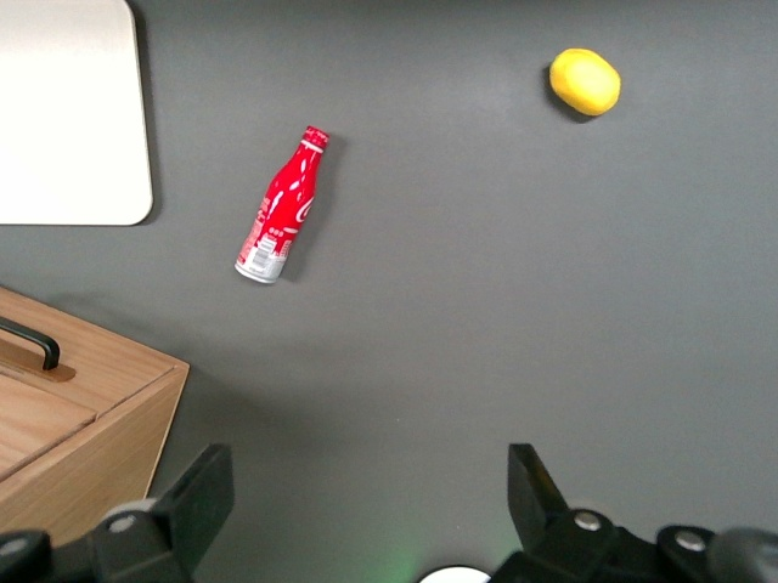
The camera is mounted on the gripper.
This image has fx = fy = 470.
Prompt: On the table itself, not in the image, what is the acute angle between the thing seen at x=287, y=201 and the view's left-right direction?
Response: 62°

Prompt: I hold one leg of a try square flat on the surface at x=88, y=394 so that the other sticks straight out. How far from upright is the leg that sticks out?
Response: 84°

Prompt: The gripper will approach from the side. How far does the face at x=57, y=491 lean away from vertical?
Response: 1°

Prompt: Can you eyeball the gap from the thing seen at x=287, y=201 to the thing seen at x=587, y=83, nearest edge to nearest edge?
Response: 0.257 meters

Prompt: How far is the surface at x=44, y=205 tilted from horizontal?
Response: 1°

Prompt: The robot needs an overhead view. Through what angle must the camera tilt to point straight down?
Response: 11°

